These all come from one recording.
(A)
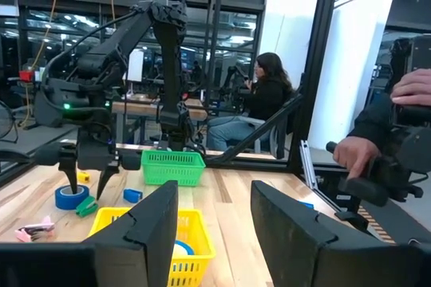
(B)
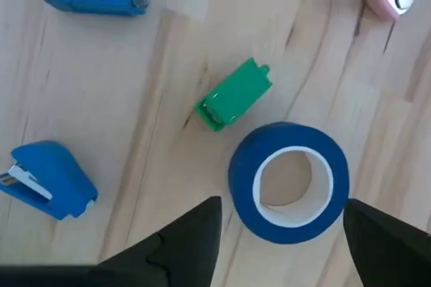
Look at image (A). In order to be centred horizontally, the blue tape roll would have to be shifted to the right.
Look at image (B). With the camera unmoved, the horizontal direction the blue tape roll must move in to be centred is left.
